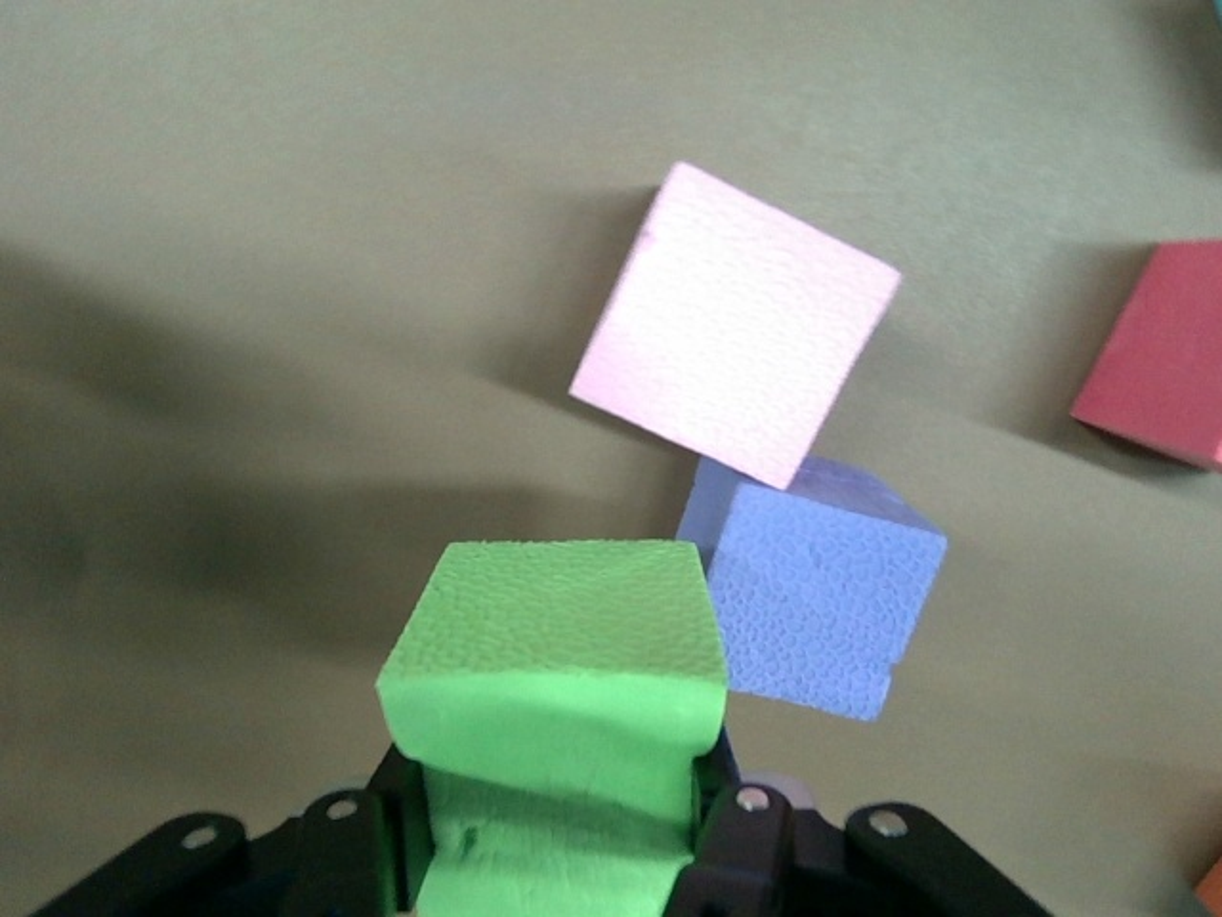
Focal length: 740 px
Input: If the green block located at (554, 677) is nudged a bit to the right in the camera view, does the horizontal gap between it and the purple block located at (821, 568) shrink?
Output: yes
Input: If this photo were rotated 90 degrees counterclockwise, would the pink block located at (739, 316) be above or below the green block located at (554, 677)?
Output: above
